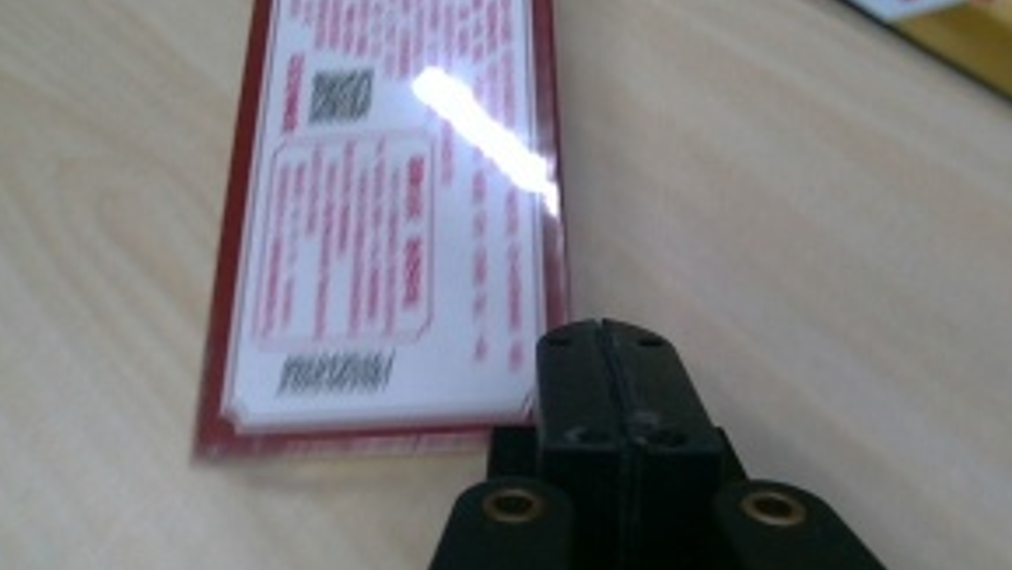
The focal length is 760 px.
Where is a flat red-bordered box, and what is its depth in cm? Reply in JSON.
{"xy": [383, 169], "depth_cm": 13.2}
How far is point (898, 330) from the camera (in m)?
0.14
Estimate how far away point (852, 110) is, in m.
0.15
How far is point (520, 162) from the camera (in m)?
0.13
